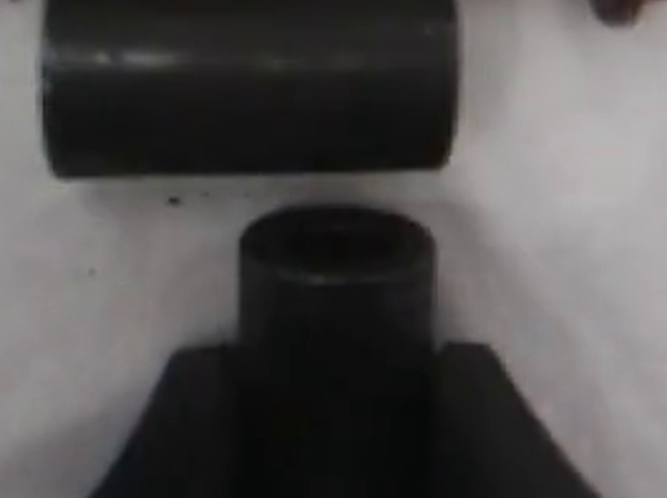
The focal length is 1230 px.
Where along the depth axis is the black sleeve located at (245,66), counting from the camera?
10.1 centimetres.
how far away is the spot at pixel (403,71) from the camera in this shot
10.4 centimetres.
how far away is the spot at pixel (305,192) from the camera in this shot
12.3 centimetres.
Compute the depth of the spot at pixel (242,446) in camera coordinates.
11.2 centimetres.
